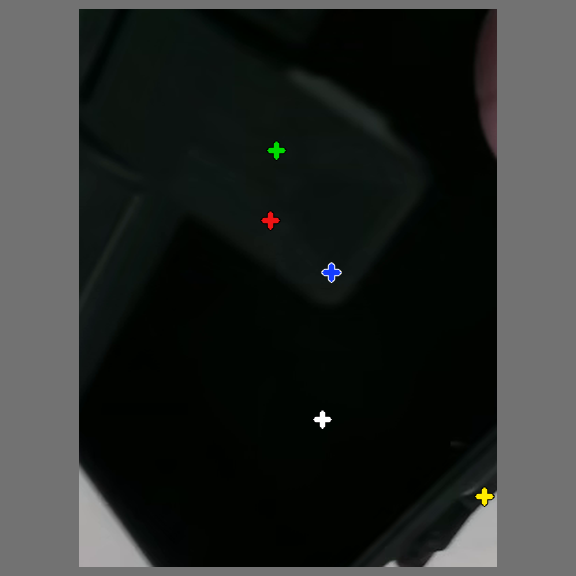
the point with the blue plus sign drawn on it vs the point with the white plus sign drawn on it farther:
The point with the white plus sign drawn on it.
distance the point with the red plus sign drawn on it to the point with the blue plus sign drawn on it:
1 cm.
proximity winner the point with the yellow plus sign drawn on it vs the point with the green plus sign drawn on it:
The point with the green plus sign drawn on it.
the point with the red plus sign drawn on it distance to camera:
12 cm.
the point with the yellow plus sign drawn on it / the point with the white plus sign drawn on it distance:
8 cm.
